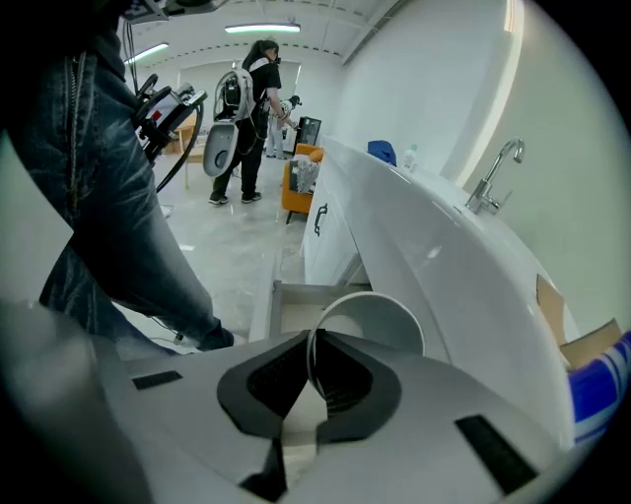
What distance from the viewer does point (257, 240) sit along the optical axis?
3.698ft

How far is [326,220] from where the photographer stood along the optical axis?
0.482 metres

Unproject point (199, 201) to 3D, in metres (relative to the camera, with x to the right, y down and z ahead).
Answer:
(-1.289, -0.623, 1.326)

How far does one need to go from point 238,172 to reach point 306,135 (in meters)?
2.157

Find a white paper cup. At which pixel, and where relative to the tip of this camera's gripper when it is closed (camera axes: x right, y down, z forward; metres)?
[382,320], offset (0.062, -0.001, 0.005)

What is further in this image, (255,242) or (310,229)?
(255,242)

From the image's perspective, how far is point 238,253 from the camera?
1.000 metres

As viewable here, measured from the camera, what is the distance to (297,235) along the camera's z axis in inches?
50.07

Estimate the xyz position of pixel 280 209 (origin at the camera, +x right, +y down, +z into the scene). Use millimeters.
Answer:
(-382, -517, 1510)

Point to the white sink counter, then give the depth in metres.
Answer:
[423,250], 0.091 metres

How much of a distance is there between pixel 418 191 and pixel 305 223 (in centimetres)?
137.3

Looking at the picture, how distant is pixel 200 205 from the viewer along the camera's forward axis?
4.206 feet

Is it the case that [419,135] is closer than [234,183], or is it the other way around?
[419,135]

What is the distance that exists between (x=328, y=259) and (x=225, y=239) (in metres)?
1.000

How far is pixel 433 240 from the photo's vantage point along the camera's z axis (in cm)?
8.2

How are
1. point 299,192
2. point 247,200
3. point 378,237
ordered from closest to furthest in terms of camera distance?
point 378,237
point 299,192
point 247,200

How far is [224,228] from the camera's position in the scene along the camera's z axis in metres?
1.132

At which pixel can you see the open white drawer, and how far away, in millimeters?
[295, 307], 296 millimeters

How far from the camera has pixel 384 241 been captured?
17.8 centimetres

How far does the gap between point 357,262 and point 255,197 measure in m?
1.631
